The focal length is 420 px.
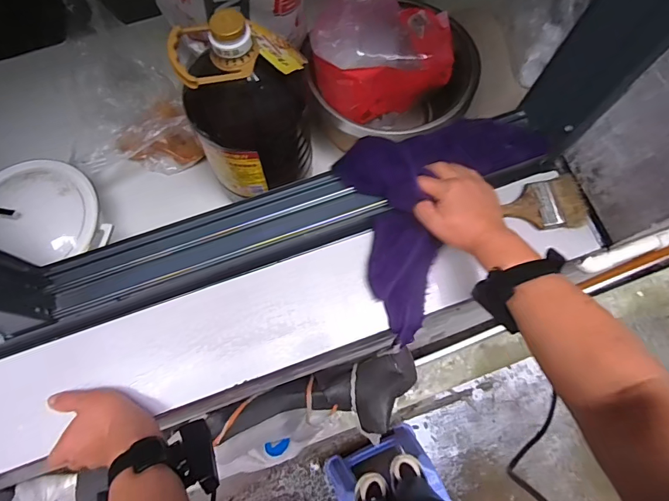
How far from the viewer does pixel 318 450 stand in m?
1.56

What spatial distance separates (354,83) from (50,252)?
21.05 inches

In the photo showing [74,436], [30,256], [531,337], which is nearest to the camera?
[531,337]

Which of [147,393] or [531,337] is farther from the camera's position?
[147,393]

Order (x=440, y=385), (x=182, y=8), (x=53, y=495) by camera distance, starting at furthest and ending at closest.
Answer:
(x=440, y=385) > (x=53, y=495) > (x=182, y=8)

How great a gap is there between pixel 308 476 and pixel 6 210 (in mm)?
1328

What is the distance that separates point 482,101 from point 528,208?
0.34 meters

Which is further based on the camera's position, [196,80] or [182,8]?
[182,8]

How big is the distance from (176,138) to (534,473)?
5.347ft

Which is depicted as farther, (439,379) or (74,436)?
(439,379)

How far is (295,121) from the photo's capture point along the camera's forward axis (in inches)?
21.73

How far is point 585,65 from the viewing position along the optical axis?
49.0cm

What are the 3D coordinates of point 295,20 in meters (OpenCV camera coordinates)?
(-0.059, -0.352, 0.614)

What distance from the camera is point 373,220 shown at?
58.2 centimetres

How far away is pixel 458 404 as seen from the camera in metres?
1.65

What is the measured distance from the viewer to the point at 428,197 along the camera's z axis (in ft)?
1.74

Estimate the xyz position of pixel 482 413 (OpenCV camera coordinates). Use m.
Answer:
(0.552, 0.604, 1.653)

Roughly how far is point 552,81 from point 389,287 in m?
0.34

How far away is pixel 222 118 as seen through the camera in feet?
1.74

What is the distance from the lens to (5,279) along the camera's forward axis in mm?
451

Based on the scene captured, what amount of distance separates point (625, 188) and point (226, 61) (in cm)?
50.9

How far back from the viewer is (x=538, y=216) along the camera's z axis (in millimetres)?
580

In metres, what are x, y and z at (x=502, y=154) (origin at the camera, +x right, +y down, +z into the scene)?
(0.227, -0.133, 0.576)
